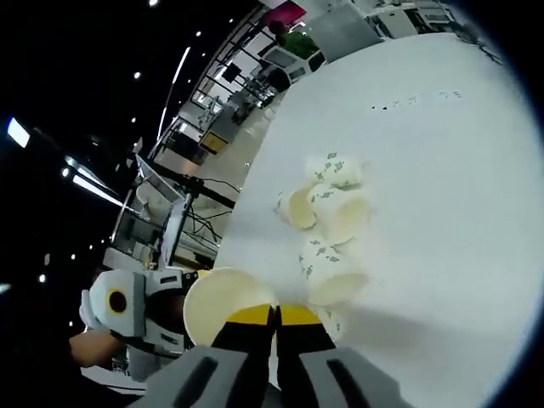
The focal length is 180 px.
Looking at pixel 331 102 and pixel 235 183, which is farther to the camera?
pixel 235 183

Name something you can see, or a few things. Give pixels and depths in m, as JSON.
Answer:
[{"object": "toppled cups", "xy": [327, 229], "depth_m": 0.247}]

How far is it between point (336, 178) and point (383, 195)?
0.277ft

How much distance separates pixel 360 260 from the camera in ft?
0.760

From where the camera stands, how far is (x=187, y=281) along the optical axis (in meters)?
0.169

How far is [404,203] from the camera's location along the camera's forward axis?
0.210m

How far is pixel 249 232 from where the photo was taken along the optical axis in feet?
1.582

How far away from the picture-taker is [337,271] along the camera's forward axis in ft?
0.633

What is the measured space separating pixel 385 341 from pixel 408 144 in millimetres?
311

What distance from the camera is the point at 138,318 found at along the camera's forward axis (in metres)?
0.135

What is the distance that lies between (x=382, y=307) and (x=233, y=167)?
3.389m

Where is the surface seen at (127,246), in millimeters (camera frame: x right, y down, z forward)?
(-4760, 903, 4336)

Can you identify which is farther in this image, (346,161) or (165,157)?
(165,157)

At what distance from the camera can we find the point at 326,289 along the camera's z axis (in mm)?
207

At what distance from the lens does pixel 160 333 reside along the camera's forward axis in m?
0.141

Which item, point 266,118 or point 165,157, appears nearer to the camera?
point 266,118

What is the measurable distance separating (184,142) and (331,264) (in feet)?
20.409

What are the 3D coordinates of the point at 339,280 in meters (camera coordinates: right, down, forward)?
(0.082, 0.077, 0.201)
